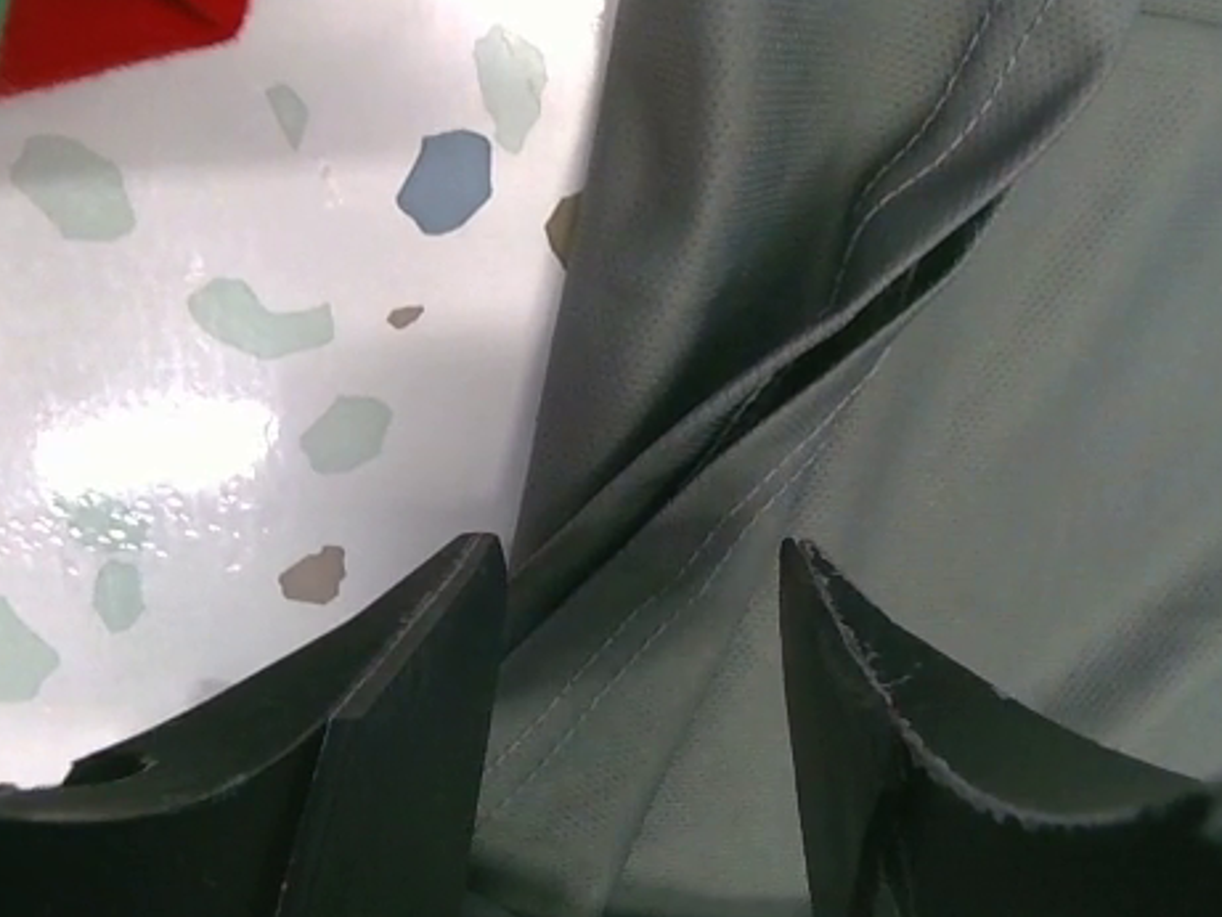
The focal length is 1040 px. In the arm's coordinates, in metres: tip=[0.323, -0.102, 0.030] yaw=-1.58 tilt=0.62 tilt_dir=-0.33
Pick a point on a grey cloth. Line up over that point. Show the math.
Grey cloth: at (1053, 253)
Going straight down, the gripper lands at: (622, 521)
Error right in the image ≈ 0.075 m
Error up in the image ≈ 0.039 m
Image right, in the arm's axes = (cos(yaw), sin(yaw)) = (cos(-1.58), sin(-1.58)) = (-0.009, -1.000)
Image up, in the arm's axes = (-sin(yaw), cos(yaw)) = (1.000, -0.009)
Move = error right × image right + error up × image up = 0.075 × (-0.009, -1.000) + 0.039 × (1.000, -0.009) = (0.038, -0.075) m
Target = tip + move = (0.323, -0.102) + (0.038, -0.075) = (0.361, -0.177) m
Length of the move = √(0.038² + (-0.075)²) = 0.084 m
Lined up to begin with (within 0.02 m)? 0.084 ≥ 0.02, so no
